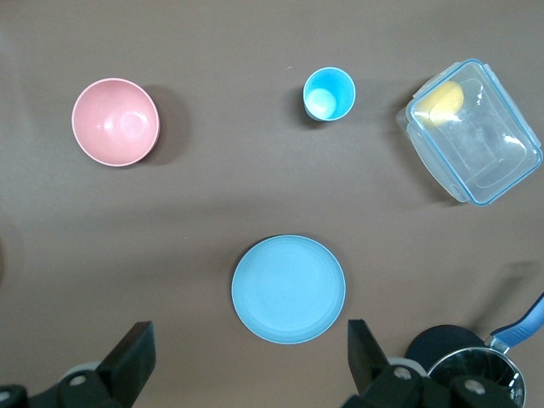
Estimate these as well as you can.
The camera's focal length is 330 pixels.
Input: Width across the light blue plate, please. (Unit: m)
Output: 0.205
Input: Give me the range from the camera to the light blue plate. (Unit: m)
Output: 0.596
